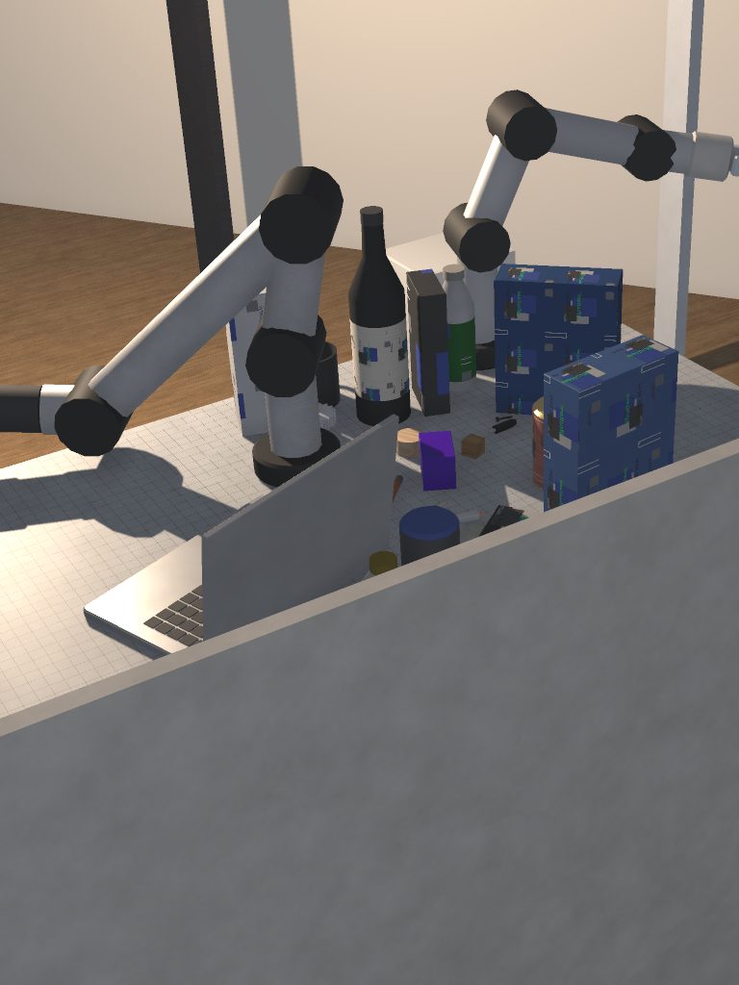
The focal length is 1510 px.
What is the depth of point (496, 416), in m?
2.093
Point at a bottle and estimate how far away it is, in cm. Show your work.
Pixel: (460, 330)
Opposite edges: (456, 265), (464, 390)
Size in the image = √((464 - 456)² + (390 - 265)²) = 125 px
True size ≈ 18.3 cm
Depth = focal length × true size / size in the image = 1510 × 18.3 / 125 = 221.1 cm
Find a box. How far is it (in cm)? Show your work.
Pixel: (428, 341)
Opposite edges: (425, 270), (432, 415)
Size in the image = √((432 - 425)² + (415 - 270)²) = 145 px
True size ≈ 20.0 cm
Depth = focal length × true size / size in the image = 1510 × 20.0 / 145 = 208.3 cm
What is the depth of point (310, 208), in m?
1.760
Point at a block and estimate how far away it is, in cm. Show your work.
Pixel: (437, 461)
Opposite edges: (435, 432), (439, 489)
Size in the image = √((439 - 435)² + (489 - 432)²) = 57 px
True size ≈ 7.8 cm
Depth = focal length × true size / size in the image = 1510 × 7.8 / 57 = 206.6 cm
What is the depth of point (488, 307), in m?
2.186
